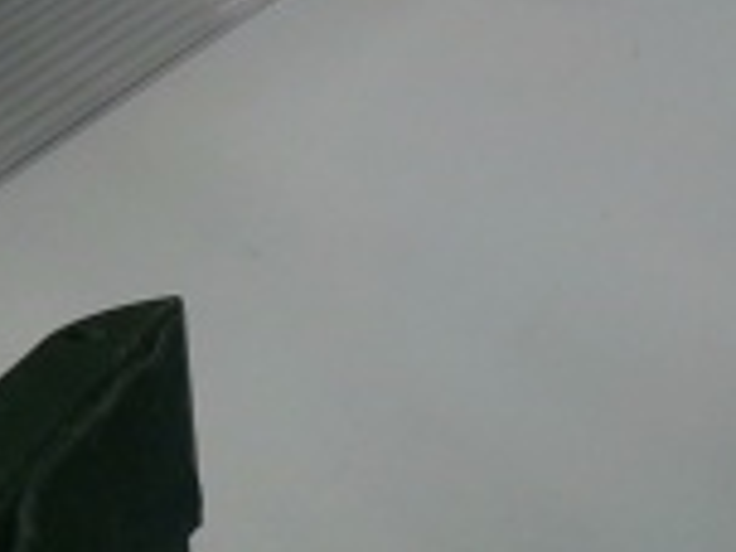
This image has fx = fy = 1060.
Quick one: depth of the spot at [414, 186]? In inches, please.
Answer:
10.8 in
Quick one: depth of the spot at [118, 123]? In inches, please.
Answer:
12.9 in
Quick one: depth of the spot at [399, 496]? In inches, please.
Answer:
8.6 in
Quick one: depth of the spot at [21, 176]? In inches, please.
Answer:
12.7 in
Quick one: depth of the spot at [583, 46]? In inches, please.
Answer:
11.5 in
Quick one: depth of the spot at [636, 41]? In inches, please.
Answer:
11.4 in
